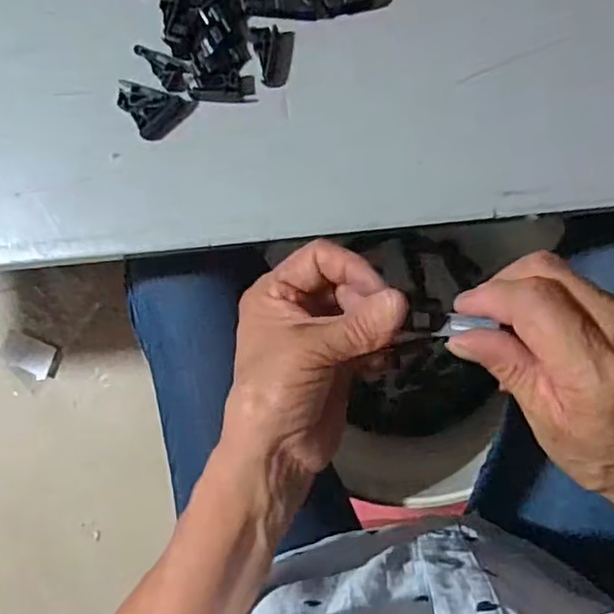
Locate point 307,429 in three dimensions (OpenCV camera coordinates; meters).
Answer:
(0.000, 0.057, 0.287)

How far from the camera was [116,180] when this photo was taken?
14.22 inches

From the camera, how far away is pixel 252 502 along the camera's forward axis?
285 mm

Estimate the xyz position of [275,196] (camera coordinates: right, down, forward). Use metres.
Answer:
(-0.018, -0.062, 0.355)

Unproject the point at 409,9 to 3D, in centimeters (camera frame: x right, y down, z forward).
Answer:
(5.4, -15.9, 35.0)

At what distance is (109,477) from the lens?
95.3cm

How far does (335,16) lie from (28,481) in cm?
88.6

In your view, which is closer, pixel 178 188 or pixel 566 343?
pixel 566 343

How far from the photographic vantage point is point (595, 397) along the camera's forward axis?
0.24m

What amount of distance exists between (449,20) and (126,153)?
0.19 m

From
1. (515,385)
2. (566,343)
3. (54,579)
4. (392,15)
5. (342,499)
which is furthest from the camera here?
(54,579)

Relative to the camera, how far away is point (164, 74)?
1.166 ft

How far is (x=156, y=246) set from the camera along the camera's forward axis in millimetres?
357

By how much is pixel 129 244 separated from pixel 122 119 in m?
0.07

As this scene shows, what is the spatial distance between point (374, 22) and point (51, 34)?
18.9 cm

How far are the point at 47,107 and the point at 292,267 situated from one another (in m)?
0.19

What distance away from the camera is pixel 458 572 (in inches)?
11.38

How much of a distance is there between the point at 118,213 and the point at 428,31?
196mm

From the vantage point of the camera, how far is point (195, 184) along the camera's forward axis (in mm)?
356

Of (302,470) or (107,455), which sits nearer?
(302,470)

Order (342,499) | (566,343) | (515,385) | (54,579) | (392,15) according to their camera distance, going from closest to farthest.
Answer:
(566,343) < (515,385) < (392,15) < (342,499) < (54,579)

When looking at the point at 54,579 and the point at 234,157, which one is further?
the point at 54,579

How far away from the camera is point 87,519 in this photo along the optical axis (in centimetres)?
95.4
